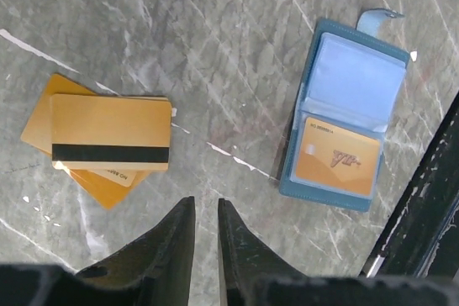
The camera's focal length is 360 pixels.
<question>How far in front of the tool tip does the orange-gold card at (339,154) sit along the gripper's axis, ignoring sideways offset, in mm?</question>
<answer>135 mm.</answer>
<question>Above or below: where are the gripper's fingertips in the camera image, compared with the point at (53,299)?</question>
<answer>Above.</answer>
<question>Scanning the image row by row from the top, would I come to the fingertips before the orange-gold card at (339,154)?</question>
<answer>No.</answer>
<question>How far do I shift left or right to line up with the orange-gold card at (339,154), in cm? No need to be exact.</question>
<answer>11 cm to the right.</answer>
